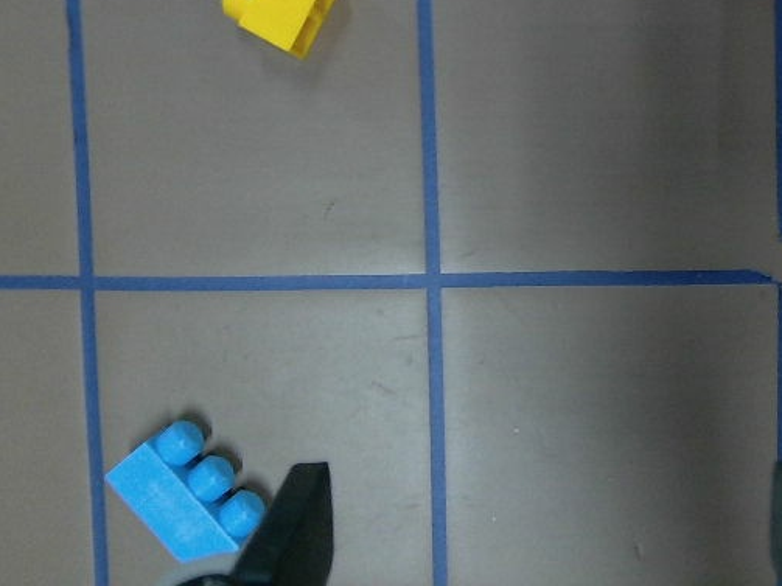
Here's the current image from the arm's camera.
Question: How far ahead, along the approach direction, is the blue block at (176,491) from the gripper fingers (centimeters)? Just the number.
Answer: 30

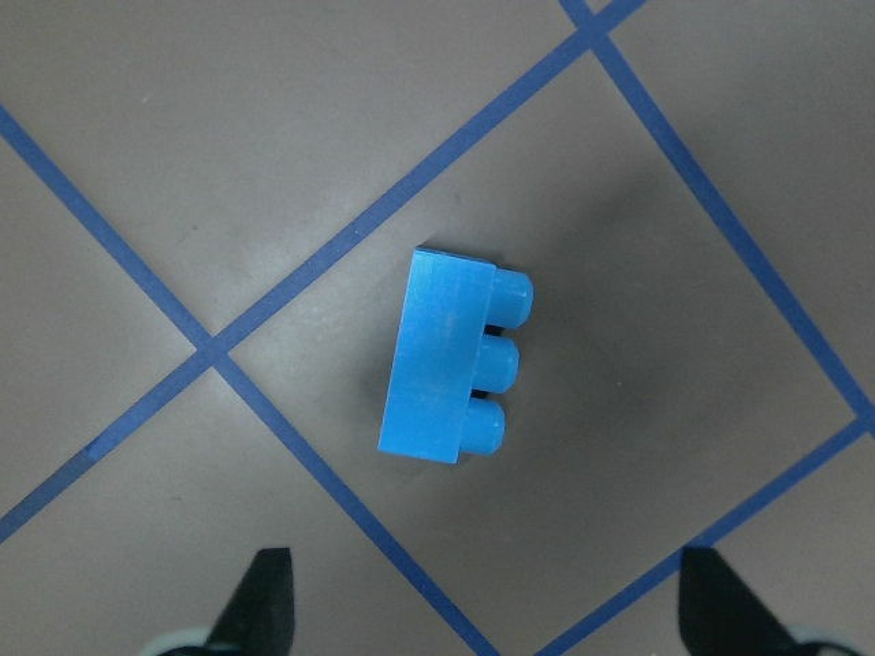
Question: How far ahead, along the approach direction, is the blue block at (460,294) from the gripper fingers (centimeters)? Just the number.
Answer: 13

